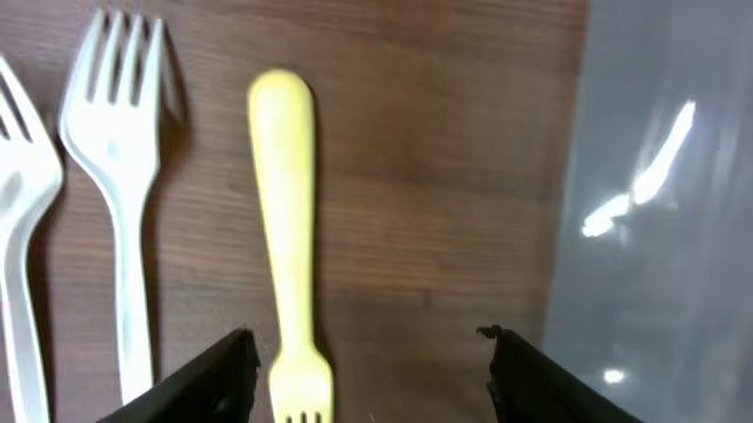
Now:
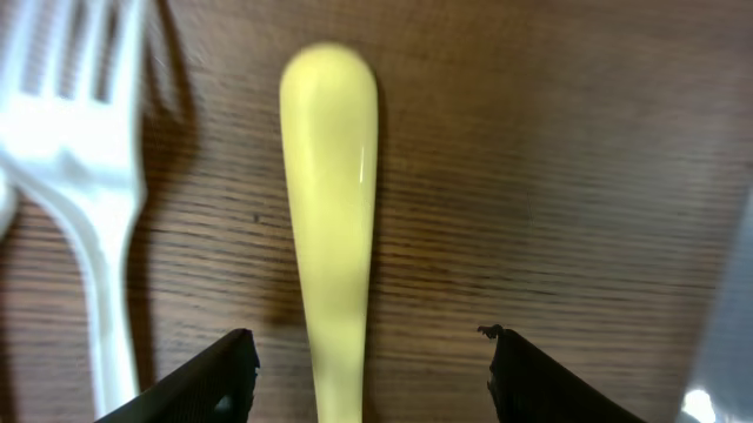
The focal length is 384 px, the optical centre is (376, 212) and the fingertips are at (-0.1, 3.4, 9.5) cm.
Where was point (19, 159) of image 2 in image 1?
[78, 147]
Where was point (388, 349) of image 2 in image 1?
[333, 283]
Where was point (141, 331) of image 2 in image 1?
[151, 274]
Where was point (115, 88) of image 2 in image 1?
[144, 98]
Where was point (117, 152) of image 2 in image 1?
[143, 142]
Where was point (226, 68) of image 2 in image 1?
[211, 86]
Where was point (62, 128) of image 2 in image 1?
[109, 125]
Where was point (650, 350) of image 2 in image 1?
[519, 281]
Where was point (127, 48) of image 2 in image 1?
[151, 72]
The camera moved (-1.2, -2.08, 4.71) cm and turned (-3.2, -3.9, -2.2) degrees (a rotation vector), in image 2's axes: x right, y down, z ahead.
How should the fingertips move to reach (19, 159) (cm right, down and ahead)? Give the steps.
Match in image 1: (78, 147)
Lens distortion: small
Corrected for the turn = (78, 147) rotated by (3.2, 3.9, 2.2) degrees = (118, 118)
Disparity in x = 118 - 19 = 99 px
Pixels from centre = 118 - 376 = -258 px
Depth = (focal length * move right - pixels from centre * move ahead) / disparity = (384 * (-1.2) - (-258) * 4.71) / 99 = (-460.8 - (-1215.18)) / 99 = 754.38 / 99 = 7.6 cm
Right of the camera: about -7.2 cm
Down from the camera: about -1.1 cm
From the fingertips = (right, down, depth) - fingertips = (-7.2, -1.1, 7.6) - (-0.1, 3.4, 9.5) = (-7.1, -4.5, -1.9) cm
Would closing now pinch that exact spot? no
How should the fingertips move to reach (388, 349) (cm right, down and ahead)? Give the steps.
Match in image 1: (333, 283)
Lens distortion: small
Corrected for the turn = (333, 283) rotated by (3.2, 3.9, 2.2) degrees = (357, 260)
Disparity in y = 260 - 349 = -89 px
Pixels from centre = 260 - 212 = 48 px
Depth = (focal length * move down - pixels from centre * move ahead) / disparity = (384 * (-2.08) - 48 * 4.71) / (-89) = (-798.72 - 226.08) / (-89) = -1024.8 / (-89) = 11.5 cm
Right of the camera = (x - centre x) * depth / focal length = (388 - 376) * 11.5 / 384 = 0.4 cm
Down from the camera = (y - centre y) * depth / focal length = (349 - 212) * 11.5 / 384 = 4.1 cm
From the fingertips = (right, down, depth) - fingertips = (0.4, 4.1, 11.5) - (-0.1, 3.4, 9.5) = (0.5, 0.7, 2.0) cm
Would closing now pinch that exact spot? maybe
